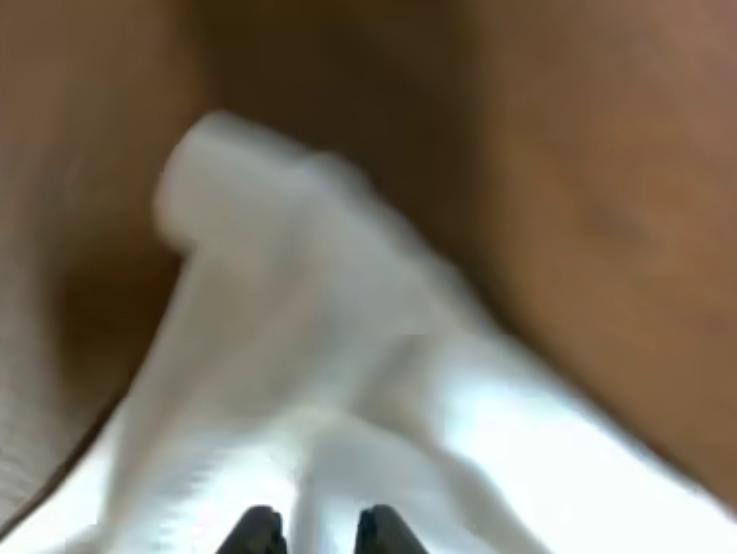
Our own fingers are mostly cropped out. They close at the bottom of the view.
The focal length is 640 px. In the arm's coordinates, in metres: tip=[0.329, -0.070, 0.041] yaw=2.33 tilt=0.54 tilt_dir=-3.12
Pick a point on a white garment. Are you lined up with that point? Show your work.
White garment: at (338, 396)
Going straight down, the gripper lands at: (232, 448)
Error right in the image ≈ 0.025 m
Error up in the image ≈ 0.011 m
Image right, in the arm's axes = (cos(yaw), sin(yaw)) = (cos(2.33), sin(2.33)) = (-0.688, 0.725)
Image up, in the arm's axes = (-sin(yaw), cos(yaw)) = (-0.725, -0.688)
Move = error right · image right + error up · image up = 0.025 · (-0.688, 0.725) + 0.011 · (-0.725, -0.688) = (-0.025, 0.011) m
New position = tip + move = (0.329, -0.070) + (-0.025, 0.011) = (0.304, -0.059) m
Distance to move = √((-0.025)² + 0.011²) = 0.027 m
Lined up (within 0.02 m)? 0.027 ≥ 0.02, so no
